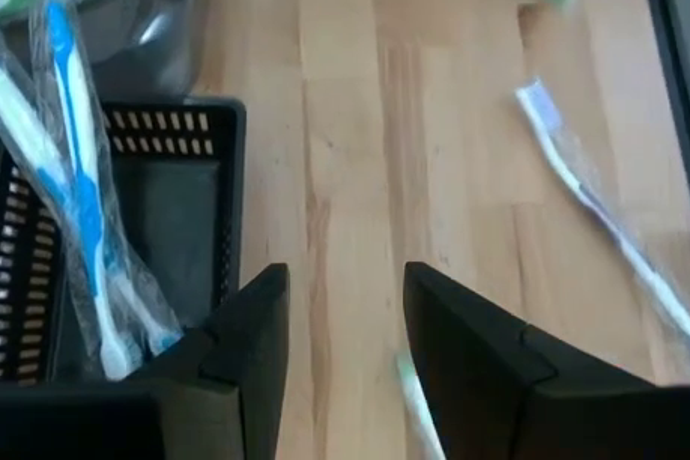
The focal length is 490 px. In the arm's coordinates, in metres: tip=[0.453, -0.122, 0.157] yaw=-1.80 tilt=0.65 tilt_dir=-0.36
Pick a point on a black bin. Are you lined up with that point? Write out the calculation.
Black bin: at (167, 220)
Going straight down, the gripper lands at: (292, 315)
Gap right in the picture: about -0.067 m
Gap up in the picture: about 0.050 m
Picture right, in the arm's axes = (cos(yaw), sin(yaw)) = (cos(-1.80), sin(-1.80)) = (-0.227, -0.974)
Picture up, in the arm's axes = (-sin(yaw), cos(yaw)) = (0.974, -0.227)
Move = gap right * picture right + gap up * picture up = -0.067 * (-0.227, -0.974) + 0.050 * (0.974, -0.227) = (0.064, 0.054) m
New position = tip + move = (0.453, -0.122) + (0.064, 0.054) = (0.517, -0.068) m
Length of the move = sqrt(0.064^2 + 0.054^2) = 0.084 m
Lined up (within 0.02 m)? 0.084 >= 0.02, so no
